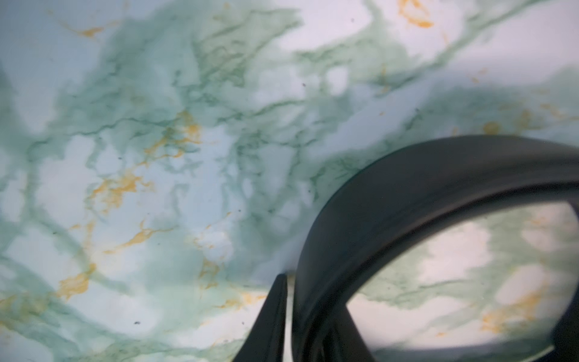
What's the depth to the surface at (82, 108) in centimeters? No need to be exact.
7cm.

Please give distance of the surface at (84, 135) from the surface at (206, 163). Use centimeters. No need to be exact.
5cm.

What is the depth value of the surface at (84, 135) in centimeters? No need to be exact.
8cm.

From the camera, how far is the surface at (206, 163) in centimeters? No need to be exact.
8cm.

